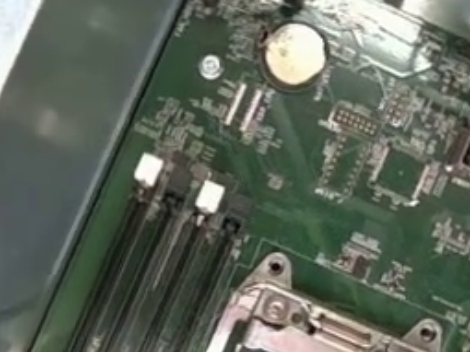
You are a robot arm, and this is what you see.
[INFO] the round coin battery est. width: 21 mm.
